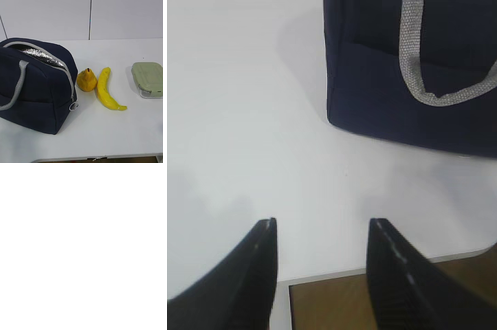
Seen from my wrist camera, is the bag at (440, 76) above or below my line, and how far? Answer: Looking through the wrist camera, the vertical separation between the gripper's forward line and the bag at (440, 76) is 4.3 centimeters up.
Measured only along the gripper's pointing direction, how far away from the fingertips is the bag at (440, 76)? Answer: The fingertips would draw level with the bag at (440, 76) after a forward move of 13.0 centimeters.
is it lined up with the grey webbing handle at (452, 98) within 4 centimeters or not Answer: No
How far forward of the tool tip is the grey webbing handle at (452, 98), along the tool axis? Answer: The approach-axis offset between the TCP and the grey webbing handle at (452, 98) is 12.5 centimeters.
